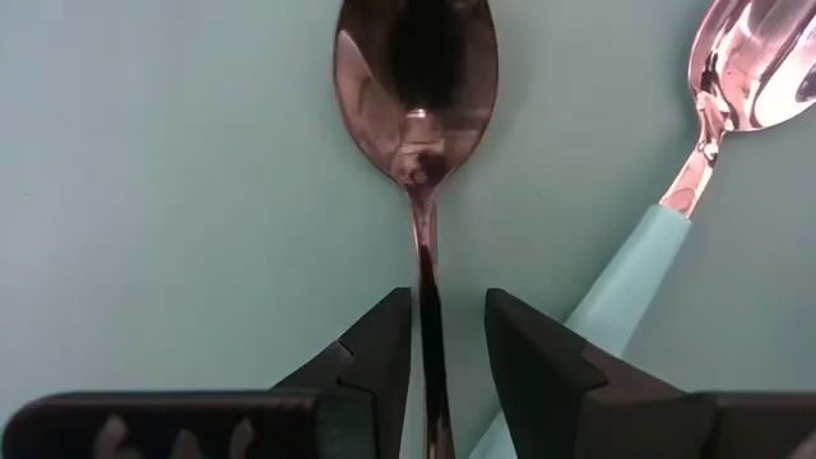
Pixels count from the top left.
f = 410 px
To point right at the dark metal spoon @ column 418, row 89, I need to shift 0.01 m to the left and 0.05 m up.
The depth at the dark metal spoon @ column 418, row 89 is 0.10 m.
